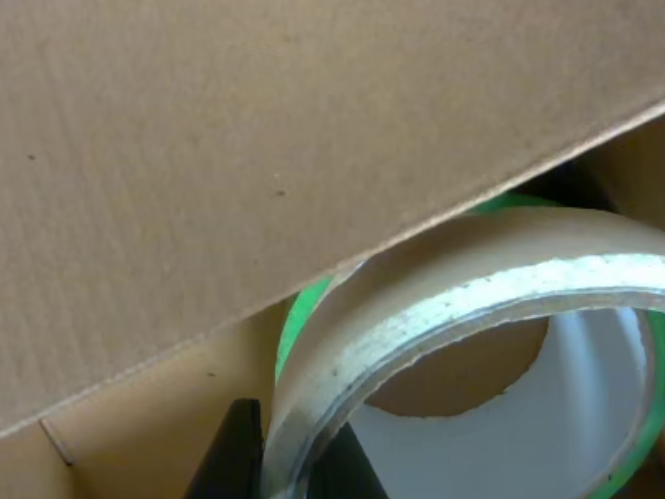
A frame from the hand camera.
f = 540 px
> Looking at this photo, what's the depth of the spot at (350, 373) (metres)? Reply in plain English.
The range from the camera to the spot at (350, 373) is 0.070 m.
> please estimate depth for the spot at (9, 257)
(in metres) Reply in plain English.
In camera coordinates, the spot at (9, 257) has a depth of 0.078 m.
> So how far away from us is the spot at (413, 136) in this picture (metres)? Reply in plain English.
From the lens, the spot at (413, 136) is about 0.071 m away.
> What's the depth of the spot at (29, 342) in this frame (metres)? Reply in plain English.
The spot at (29, 342) is at a depth of 0.075 m.
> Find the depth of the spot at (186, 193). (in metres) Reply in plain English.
The camera is separated from the spot at (186, 193) by 0.075 m.
